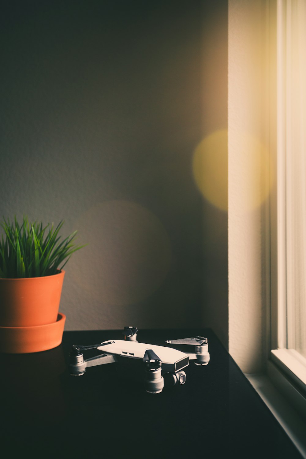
> please estimate depth for the drone arm at 90,362
Round it.
I'd say 45 cm.
> Check the length of the drone motor at 152,372. Round it.
Roughly 4 cm.
> Camera-to-drone motor at 152,372 range? Round it.
Somewhere near 41 cm.
